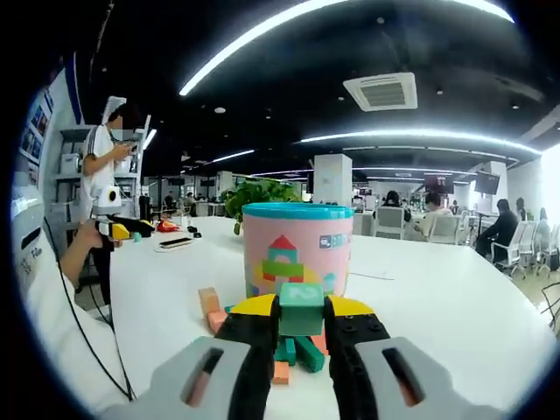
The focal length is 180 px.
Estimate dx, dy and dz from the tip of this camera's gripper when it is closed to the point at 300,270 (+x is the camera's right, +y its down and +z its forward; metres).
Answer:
(-0.004, 0.024, 0.118)

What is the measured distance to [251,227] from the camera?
0.266m

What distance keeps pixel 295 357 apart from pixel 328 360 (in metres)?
0.050

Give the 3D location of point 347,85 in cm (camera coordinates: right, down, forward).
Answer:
(69.8, -170.2, 192.4)

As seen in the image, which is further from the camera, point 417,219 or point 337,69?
point 417,219

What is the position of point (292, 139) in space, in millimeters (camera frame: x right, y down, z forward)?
(-62, -1999, 4668)

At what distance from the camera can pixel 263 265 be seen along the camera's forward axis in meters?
0.256

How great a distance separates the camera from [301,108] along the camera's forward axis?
10.082 feet

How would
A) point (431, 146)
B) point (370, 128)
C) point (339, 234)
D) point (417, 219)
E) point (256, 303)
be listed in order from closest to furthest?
1. point (256, 303)
2. point (339, 234)
3. point (417, 219)
4. point (370, 128)
5. point (431, 146)

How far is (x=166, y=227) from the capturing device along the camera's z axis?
933mm

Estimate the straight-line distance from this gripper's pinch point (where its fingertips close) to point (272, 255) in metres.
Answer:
0.128

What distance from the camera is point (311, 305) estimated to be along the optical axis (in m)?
0.105

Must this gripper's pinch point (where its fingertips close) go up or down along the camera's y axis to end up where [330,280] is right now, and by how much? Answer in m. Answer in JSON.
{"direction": "down", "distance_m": 0.044}

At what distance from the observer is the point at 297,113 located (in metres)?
3.256

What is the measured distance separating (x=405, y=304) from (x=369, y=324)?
345mm

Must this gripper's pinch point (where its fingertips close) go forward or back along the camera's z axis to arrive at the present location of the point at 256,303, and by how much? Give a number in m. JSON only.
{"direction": "back", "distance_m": 0.036}

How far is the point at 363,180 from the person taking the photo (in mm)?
5897

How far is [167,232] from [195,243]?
389 mm

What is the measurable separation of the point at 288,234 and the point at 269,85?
9.663 ft

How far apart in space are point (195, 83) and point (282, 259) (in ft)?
9.511

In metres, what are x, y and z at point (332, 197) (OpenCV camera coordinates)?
(1.175, -0.523, 5.739)

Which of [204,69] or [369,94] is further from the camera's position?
[369,94]

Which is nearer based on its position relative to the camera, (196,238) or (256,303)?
(256,303)

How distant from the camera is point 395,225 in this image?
243.8cm

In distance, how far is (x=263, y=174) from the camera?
20.305ft

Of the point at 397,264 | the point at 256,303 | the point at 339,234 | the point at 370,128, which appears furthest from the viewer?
the point at 370,128

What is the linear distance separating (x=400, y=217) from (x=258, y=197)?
91.96 inches
